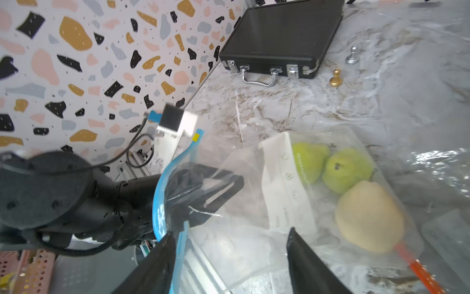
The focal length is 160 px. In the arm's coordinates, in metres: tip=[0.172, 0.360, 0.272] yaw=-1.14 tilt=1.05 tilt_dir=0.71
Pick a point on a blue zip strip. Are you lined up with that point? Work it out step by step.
Blue zip strip: pixel (158, 201)
Going straight down, the gripper lands at: (294, 245)
Offset right in the picture ≈ -0.100 m
Offset up in the picture ≈ 0.035 m
Picture right, in the arm's axes = (cos(yaw), sin(yaw)) = (cos(-1.14), sin(-1.14)) = (0.418, -0.909)
Picture up, in the arm's axes = (-sin(yaw), cos(yaw)) = (0.909, 0.418)
Move = offset right × picture right + offset up × picture up = -0.100 × (0.418, -0.909) + 0.035 × (0.909, 0.418) = (-0.010, 0.106) m
Target = tip + move = (0.172, 0.360) + (-0.010, 0.106) = (0.162, 0.466) m
Length of the move = √((-0.010)² + 0.106²) = 0.106 m
Lined up (within 0.02 m)? 0.106 ≥ 0.02, so no
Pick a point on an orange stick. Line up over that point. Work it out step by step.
Orange stick: pixel (417, 269)
Going straight down, the gripper lands at: (294, 245)
Offset right in the picture ≈ 0.156 m
Offset up in the picture ≈ -0.027 m
Picture right, in the arm's axes = (cos(yaw), sin(yaw)) = (cos(-1.14), sin(-1.14)) = (0.418, -0.909)
Picture up, in the arm's axes = (-sin(yaw), cos(yaw)) = (0.909, 0.418)
Move = offset right × picture right + offset up × picture up = 0.156 × (0.418, -0.909) + (-0.027) × (0.909, 0.418) = (0.041, -0.153) m
Target = tip + move = (0.172, 0.360) + (0.041, -0.153) = (0.213, 0.207) m
Length of the move = √(0.041² + (-0.153)²) = 0.158 m
Lined up before the move (within 0.02 m)? 0.158 ≥ 0.02, so no
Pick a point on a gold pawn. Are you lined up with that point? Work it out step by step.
Gold pawn: pixel (336, 78)
Going straight down, the gripper lands at: (294, 245)
Offset right in the picture ≈ 0.148 m
Offset up in the picture ≈ 0.308 m
Picture right, in the arm's axes = (cos(yaw), sin(yaw)) = (cos(-1.14), sin(-1.14)) = (0.418, -0.909)
Picture up, in the arm's axes = (-sin(yaw), cos(yaw)) = (0.909, 0.418)
Move = offset right × picture right + offset up × picture up = 0.148 × (0.418, -0.909) + 0.308 × (0.909, 0.418) = (0.342, -0.006) m
Target = tip + move = (0.172, 0.360) + (0.342, -0.006) = (0.514, 0.354) m
Length of the move = √(0.342² + (-0.006)²) = 0.342 m
Lined up (within 0.02 m)? 0.342 ≥ 0.02, so no
